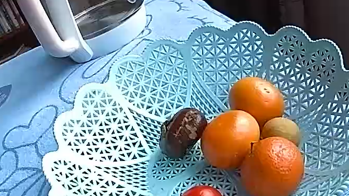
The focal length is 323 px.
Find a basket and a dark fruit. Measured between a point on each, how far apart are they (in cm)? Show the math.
Basket: at (104, 147), depth ≈ 25.1 cm
Dark fruit: at (182, 131), depth ≈ 21.9 cm
Difference across the image ≈ 5.9 cm
Depth difference = 25.1 − 21.9 = 3.2 cm
Straight-line distance = √(difference across the image² + depth difference²) = √(5.9² + 3.2²) = 6.7 cm
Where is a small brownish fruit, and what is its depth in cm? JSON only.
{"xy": [282, 130], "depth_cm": 19.3}
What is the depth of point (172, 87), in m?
0.285
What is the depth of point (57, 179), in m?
0.200
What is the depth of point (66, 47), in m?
0.406
